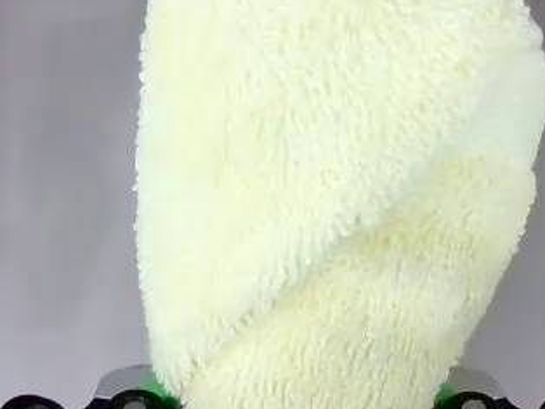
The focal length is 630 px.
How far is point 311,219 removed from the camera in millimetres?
94

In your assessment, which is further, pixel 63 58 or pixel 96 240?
pixel 96 240

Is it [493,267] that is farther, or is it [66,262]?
[66,262]

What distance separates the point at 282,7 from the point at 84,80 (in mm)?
113

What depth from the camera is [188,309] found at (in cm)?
10.4

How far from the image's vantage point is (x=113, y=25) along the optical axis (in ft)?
0.58

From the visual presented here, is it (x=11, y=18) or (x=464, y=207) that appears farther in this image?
(x=11, y=18)

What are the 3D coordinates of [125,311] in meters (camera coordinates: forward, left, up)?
(0.221, 0.053, -0.039)

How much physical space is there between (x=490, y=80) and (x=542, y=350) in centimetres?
13.7

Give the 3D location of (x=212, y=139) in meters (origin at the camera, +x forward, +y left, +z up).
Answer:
(0.100, 0.010, 0.010)

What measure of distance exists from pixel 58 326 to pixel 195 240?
153mm

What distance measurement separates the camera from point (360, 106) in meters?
0.09

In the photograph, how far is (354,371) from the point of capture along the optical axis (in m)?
0.10

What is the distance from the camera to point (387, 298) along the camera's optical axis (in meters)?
0.10

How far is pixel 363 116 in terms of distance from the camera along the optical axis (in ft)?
0.30

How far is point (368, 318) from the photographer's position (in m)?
0.10

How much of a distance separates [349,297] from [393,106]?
30 mm
